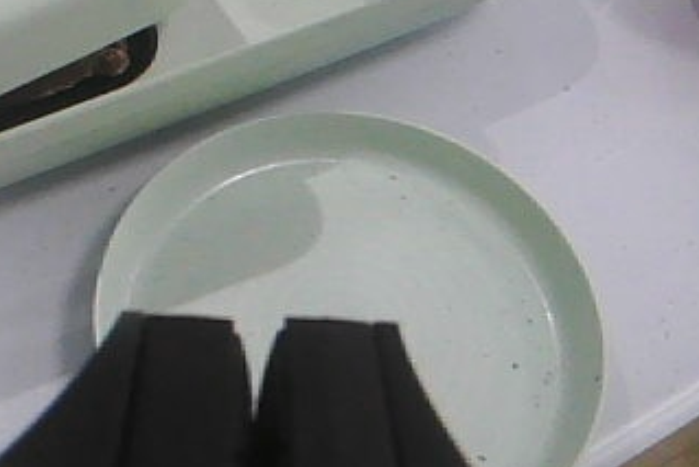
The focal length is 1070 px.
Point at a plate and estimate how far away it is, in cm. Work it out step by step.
Location: (338, 215)
Opposite edges: (149, 184), (600, 382)
Size in the image = √((600 − 149)² + (382 − 184)²) = 493 px
Real size ≈ 18.2 cm
Depth = focal length × real size ÷ size in the image = 1070 × 18.2 ÷ 493 = 39.5 cm
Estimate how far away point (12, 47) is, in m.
0.357
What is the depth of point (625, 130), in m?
0.484
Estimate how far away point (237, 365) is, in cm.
10.6
